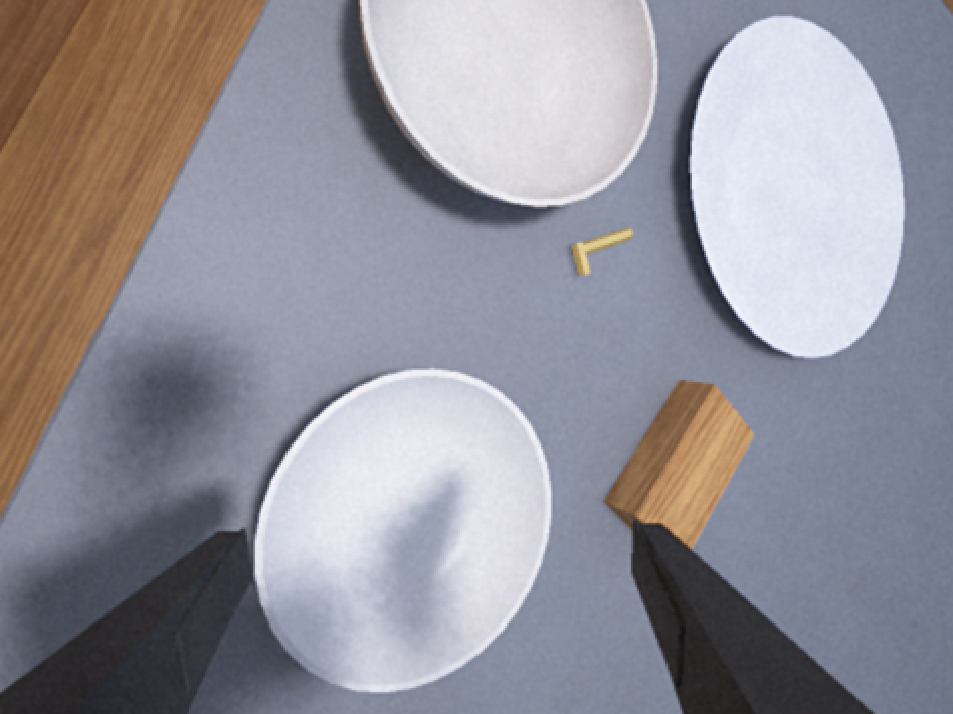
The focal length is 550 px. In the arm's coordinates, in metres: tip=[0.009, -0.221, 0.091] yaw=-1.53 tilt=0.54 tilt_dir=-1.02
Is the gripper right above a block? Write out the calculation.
Block: at (682, 461)
Where the gripper would land: (338, 450)
Gap right in the picture ≈ 0.199 m
Gap up in the picture ≈ -0.028 m
Picture right, in the arm's axes = (cos(yaw), sin(yaw)) = (cos(-1.53), sin(-1.53)) = (0.041, -0.999)
Picture up, in the arm's axes = (-sin(yaw), cos(yaw)) = (0.999, 0.041)
Move = gap right · picture right + gap up · picture up = 0.199 · (0.041, -0.999) + (-0.028) · (0.999, 0.041) = (-0.020, -0.200) m
Goal = tip + move = (0.009, -0.221) + (-0.020, -0.200) = (-0.011, -0.421) m
Length of the move = √((-0.020)² + (-0.200)²) = 0.201 m
Lined up (within 0.02 m)? 0.201 ≥ 0.02, so no
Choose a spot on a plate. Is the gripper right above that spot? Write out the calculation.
Plate: at (797, 188)
Where the gripper would land: (338, 450)
Gap right in the picture ≈ 0.360 m
Gap up in the picture ≈ 0.154 m
Picture right, in the arm's axes = (cos(yaw), sin(yaw)) = (cos(-1.53), sin(-1.53)) = (0.041, -0.999)
Picture up, in the arm's axes = (-sin(yaw), cos(yaw)) = (0.999, 0.041)
Move = gap right · picture right + gap up · picture up = 0.360 · (0.041, -0.999) + 0.154 · (0.999, 0.041) = (0.169, -0.353) m
Goal = tip + move = (0.009, -0.221) + (0.169, -0.353) = (0.178, -0.574) m
Length of the move = √(0.169² + (-0.353)²) = 0.391 m
Lined up (within 0.02 m)? 0.391 ≥ 0.02, so no
